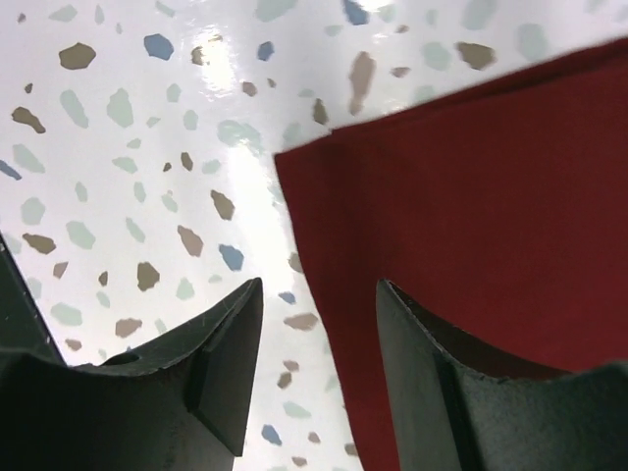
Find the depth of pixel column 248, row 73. 204 mm
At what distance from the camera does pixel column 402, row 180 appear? 210 mm
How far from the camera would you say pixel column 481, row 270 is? 215 mm
